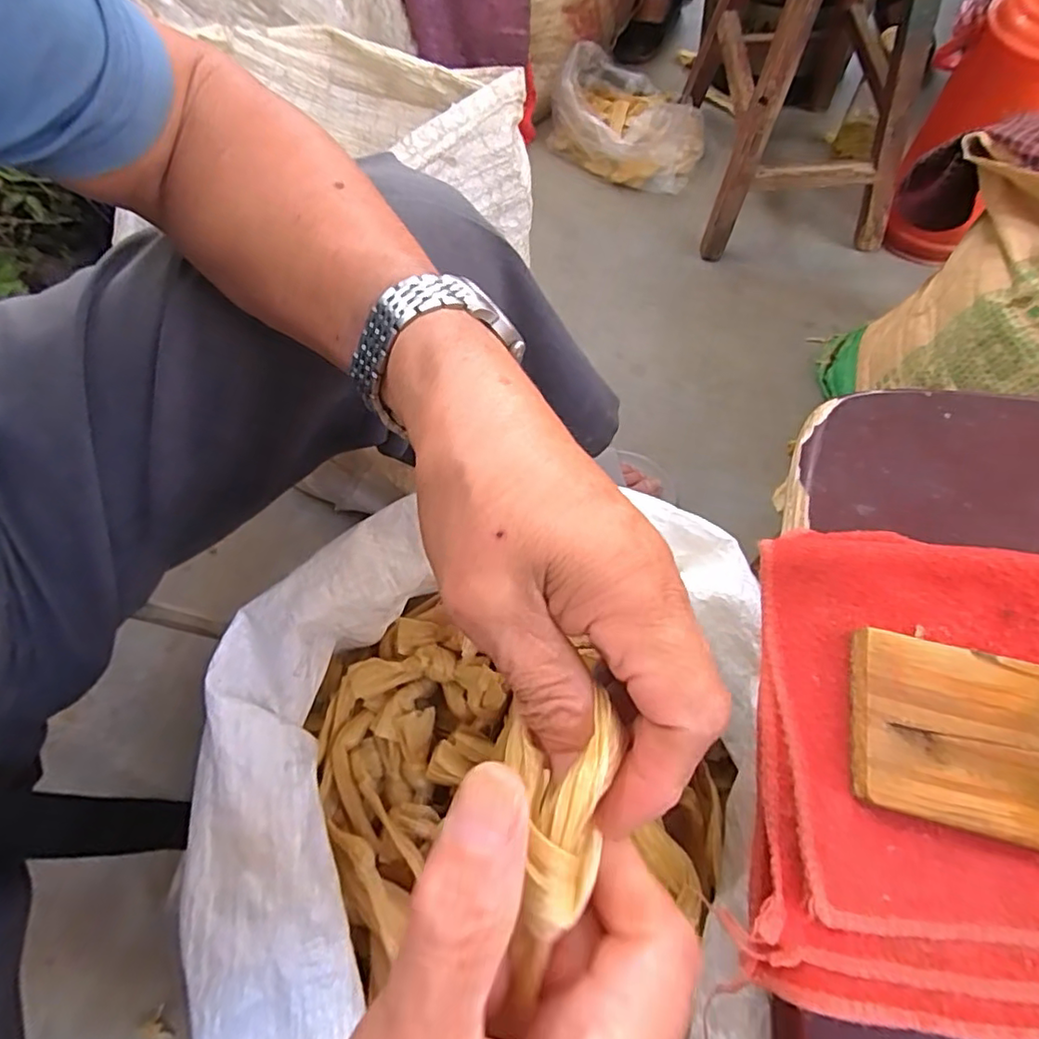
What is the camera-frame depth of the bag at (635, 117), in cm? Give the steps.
Opposite edges: (556, 86), (692, 173)
Actual size across the line of sight ≈ 26.7 cm
Size in pixels = √((692 - 556)² + (173 - 86)²) = 161 px
Focal length ≈ 600 px
Depth = focal length · actual size / size in pixels = 600 · 26.7 / 161 = 99.5 cm
